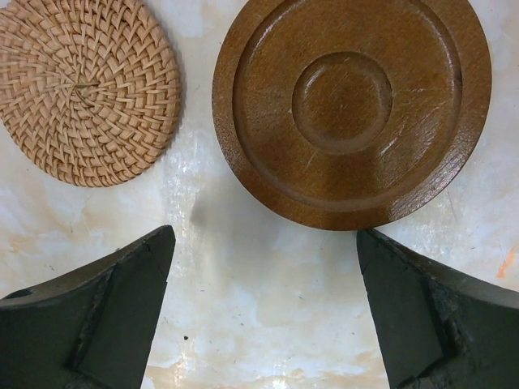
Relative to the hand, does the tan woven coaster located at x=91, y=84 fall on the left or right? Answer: Left.
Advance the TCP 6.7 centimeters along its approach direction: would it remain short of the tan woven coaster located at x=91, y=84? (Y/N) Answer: N.
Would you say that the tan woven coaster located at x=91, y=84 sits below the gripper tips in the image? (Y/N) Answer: N.
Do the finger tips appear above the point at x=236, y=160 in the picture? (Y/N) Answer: N.
